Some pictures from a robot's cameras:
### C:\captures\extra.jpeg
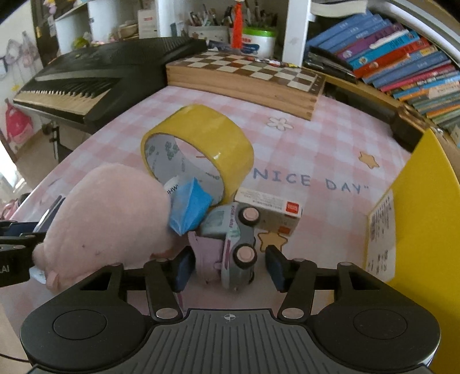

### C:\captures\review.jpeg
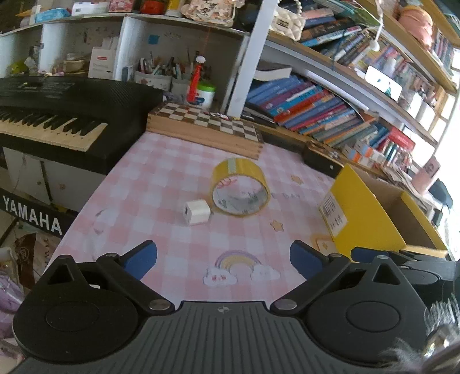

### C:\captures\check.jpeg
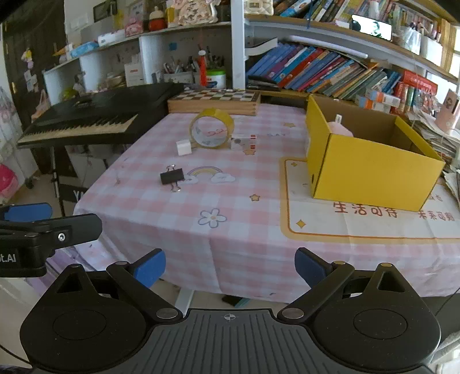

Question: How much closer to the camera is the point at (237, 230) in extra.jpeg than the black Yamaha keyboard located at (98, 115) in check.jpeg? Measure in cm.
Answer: 52.6

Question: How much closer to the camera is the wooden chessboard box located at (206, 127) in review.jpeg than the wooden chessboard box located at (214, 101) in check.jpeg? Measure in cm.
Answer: 11.8

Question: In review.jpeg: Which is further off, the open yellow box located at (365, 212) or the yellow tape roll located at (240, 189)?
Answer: yellow tape roll

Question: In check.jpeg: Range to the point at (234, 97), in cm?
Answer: 61.1

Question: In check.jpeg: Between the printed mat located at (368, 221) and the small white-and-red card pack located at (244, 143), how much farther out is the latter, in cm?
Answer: 14.8

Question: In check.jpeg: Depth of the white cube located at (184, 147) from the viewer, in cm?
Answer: 43.2

